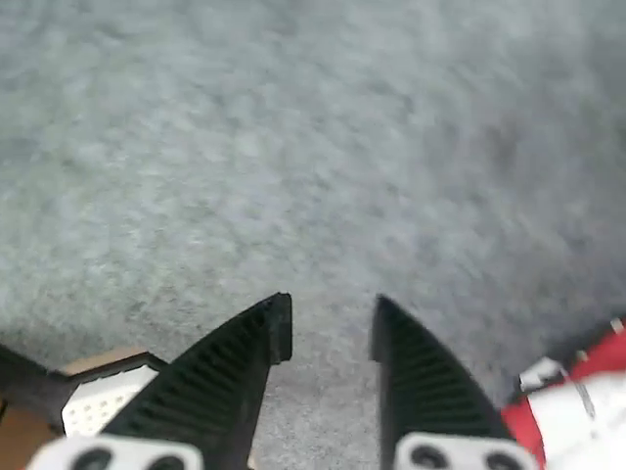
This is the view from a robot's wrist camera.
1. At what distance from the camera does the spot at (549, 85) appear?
0.181 metres.
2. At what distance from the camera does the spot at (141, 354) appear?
0.254 metres.
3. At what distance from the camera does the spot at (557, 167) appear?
0.196 metres.
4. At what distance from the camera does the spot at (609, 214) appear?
0.205 metres.
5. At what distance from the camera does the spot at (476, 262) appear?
0.219 metres.
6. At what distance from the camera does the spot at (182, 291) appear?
0.234 metres.
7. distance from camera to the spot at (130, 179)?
0.206 metres.
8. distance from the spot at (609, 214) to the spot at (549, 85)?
0.070 metres.
